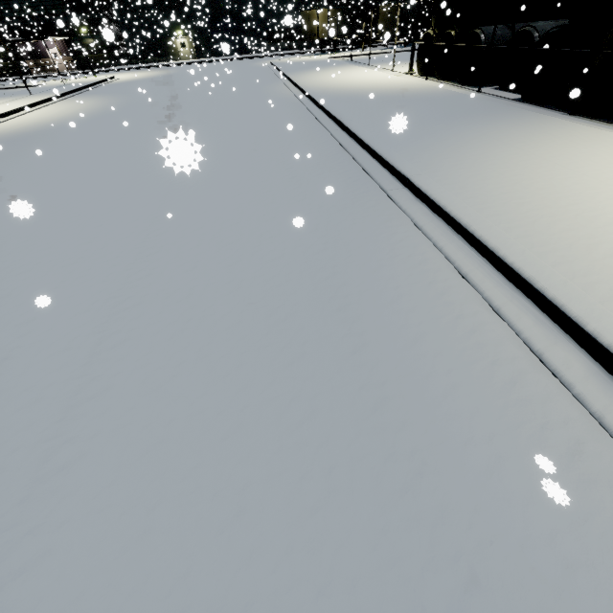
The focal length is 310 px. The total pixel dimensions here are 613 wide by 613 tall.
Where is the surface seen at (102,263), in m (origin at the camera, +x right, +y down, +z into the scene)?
(-3.12, -0.65, 4.70)

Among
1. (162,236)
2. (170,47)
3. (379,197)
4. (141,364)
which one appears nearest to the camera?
(141,364)

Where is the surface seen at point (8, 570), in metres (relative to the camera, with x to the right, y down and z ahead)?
(-1.92, 1.70, 1.97)

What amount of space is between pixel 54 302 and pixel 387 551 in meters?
4.69

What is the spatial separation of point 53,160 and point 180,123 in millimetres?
4940

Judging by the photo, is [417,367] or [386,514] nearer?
[386,514]

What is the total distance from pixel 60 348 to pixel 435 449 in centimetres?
392

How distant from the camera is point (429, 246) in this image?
175 inches

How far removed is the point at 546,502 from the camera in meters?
2.06

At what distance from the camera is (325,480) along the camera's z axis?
2252mm

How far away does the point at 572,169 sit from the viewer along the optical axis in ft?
18.4

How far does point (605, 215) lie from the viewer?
4.28 m

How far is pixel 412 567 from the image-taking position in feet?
6.10

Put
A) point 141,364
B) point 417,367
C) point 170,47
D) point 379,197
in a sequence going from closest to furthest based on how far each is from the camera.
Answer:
point 417,367 → point 141,364 → point 379,197 → point 170,47

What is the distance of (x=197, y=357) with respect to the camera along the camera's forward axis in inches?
126

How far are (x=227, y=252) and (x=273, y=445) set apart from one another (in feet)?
10.2

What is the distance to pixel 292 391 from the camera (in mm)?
2812

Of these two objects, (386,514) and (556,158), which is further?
(556,158)

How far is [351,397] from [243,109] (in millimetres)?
14793

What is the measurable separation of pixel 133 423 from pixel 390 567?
225 centimetres

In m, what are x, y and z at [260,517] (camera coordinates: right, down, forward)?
(-0.32, 1.45, 2.10)

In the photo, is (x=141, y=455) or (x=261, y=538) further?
(x=141, y=455)

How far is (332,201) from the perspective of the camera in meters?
5.82
